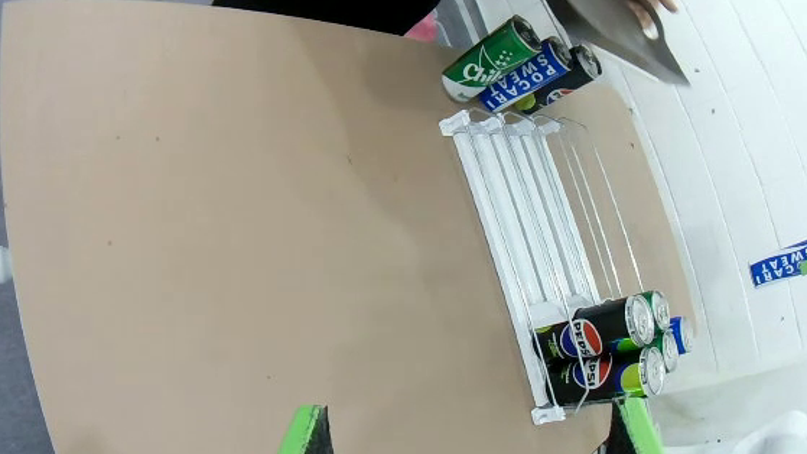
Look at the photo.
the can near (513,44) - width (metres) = 0.046
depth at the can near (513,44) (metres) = 0.551
